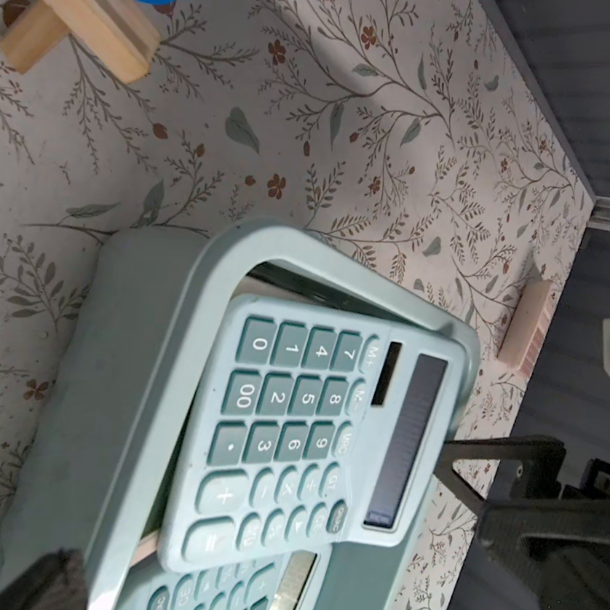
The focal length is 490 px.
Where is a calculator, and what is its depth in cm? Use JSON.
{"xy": [319, 416], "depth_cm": 24.1}
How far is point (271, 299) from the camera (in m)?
0.206
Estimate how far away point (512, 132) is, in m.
0.540
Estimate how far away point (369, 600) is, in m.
0.308
